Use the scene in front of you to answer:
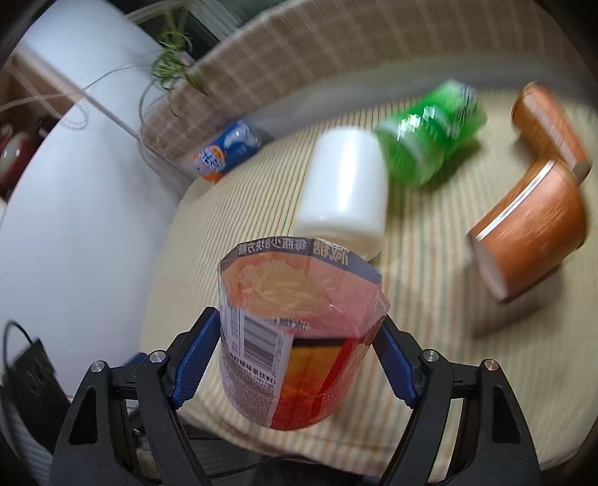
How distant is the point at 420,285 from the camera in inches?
5.93

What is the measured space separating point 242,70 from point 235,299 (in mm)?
343

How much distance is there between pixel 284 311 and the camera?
0.076m

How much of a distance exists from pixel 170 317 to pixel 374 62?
47.3 centimetres

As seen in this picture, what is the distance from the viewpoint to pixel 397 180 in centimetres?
20.0

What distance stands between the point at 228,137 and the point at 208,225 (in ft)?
0.507

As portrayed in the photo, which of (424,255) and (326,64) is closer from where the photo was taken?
(424,255)

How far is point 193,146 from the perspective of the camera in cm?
43.2

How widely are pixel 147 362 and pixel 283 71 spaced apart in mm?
359

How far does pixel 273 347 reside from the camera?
0.240 ft

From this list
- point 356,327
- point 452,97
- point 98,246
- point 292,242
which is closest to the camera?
point 356,327

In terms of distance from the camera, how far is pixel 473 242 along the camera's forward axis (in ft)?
0.370

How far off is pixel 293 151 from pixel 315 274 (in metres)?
0.276

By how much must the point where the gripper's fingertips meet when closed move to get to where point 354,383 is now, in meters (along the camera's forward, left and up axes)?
(0.015, -0.043, -0.063)

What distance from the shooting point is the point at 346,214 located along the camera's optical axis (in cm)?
13.9

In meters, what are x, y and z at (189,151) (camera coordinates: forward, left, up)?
(0.448, 0.239, 0.220)

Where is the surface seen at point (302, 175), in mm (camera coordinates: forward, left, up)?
(280, -9, 93)

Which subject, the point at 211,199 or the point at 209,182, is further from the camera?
the point at 209,182

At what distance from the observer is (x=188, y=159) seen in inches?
18.72

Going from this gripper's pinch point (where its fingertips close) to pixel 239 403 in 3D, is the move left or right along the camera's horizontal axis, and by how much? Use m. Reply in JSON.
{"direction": "left", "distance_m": 0.030}

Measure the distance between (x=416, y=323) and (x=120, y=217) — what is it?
0.542m

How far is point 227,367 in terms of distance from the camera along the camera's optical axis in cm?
9.5

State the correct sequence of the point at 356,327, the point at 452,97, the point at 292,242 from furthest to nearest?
the point at 452,97 > the point at 292,242 > the point at 356,327

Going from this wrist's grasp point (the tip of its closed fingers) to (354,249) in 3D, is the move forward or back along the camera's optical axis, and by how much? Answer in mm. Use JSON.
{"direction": "forward", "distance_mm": 28}

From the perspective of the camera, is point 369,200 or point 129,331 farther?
point 129,331

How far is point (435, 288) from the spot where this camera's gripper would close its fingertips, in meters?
0.102

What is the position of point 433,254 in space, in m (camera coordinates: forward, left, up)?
(0.155, -0.107, -0.004)
